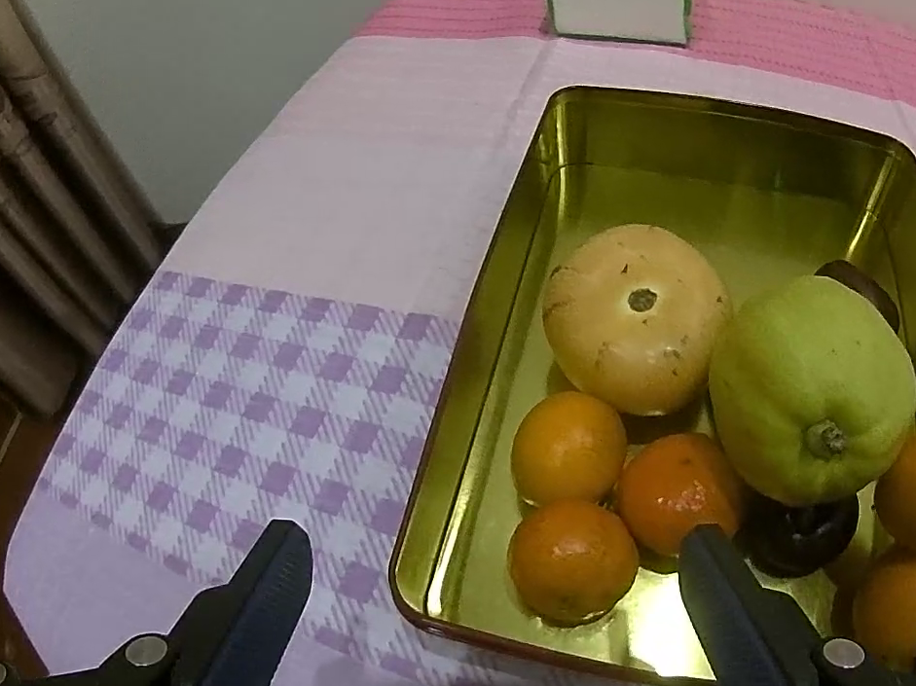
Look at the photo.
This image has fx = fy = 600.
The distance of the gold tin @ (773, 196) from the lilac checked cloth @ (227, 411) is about 27.7 centimetres.
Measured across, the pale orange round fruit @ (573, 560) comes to 3.7 centimetres.
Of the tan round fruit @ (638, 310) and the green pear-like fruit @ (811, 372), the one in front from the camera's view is the green pear-like fruit.
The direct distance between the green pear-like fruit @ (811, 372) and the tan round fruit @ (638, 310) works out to 6.6 centimetres.
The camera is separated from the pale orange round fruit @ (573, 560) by 16.1 centimetres.
